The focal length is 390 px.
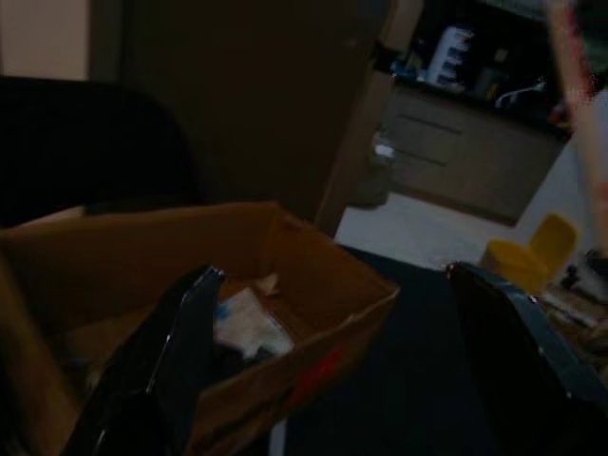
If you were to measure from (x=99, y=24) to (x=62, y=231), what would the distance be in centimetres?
40.8

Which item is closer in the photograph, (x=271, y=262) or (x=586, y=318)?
(x=271, y=262)

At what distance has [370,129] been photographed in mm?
800

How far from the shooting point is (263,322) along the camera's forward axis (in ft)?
2.022

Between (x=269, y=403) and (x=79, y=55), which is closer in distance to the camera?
(x=269, y=403)

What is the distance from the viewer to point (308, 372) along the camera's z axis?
18.14 inches

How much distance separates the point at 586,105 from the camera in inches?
6.73

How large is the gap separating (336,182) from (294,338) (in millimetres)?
350

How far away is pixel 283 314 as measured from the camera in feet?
2.322

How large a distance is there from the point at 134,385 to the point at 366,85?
772 mm

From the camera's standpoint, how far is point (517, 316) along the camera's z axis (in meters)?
0.077

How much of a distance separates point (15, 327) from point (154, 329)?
15.19 inches

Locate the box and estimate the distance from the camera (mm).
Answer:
(286, 314), 709 mm

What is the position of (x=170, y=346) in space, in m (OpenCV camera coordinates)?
(-0.026, 0.023, 0.074)

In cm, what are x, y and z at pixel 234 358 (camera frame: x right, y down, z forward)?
(-9.9, 17.4, 51.4)

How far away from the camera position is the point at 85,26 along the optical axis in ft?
2.113

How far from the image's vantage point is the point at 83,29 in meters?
0.644

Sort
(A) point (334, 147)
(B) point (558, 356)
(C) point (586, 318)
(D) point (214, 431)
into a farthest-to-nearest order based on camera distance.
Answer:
(C) point (586, 318)
(A) point (334, 147)
(D) point (214, 431)
(B) point (558, 356)
